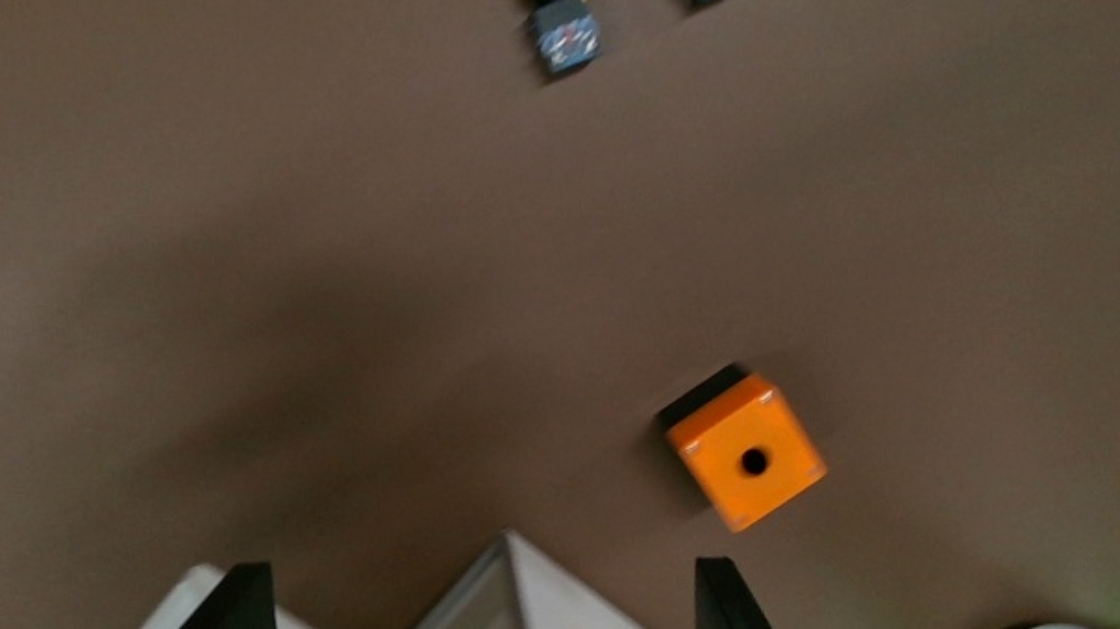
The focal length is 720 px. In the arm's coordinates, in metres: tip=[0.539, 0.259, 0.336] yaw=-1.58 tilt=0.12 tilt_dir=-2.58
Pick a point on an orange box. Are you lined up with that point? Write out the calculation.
Orange box: pixel (735, 431)
Going straight down, the gripper lands at: (478, 291)
Offset right in the image ≈ 0.167 m
Offset up in the image ≈ -0.088 m
Image right, in the arm's axes = (cos(yaw), sin(yaw)) = (cos(-1.58), sin(-1.58)) = (-0.009, -1.000)
Image up, in the arm's axes = (-sin(yaw), cos(yaw)) = (1.000, -0.009)
Move = offset right × image right + offset up × image up = 0.167 × (-0.009, -1.000) + (-0.088) × (1.000, -0.009) = (-0.090, -0.166) m
New position = tip + move = (0.539, 0.259) + (-0.090, -0.166) = (0.449, 0.093) m
Distance to move = √((-0.090)² + (-0.166)²) = 0.189 m
Lined up (within 0.02 m)? 0.189 ≥ 0.02, so no
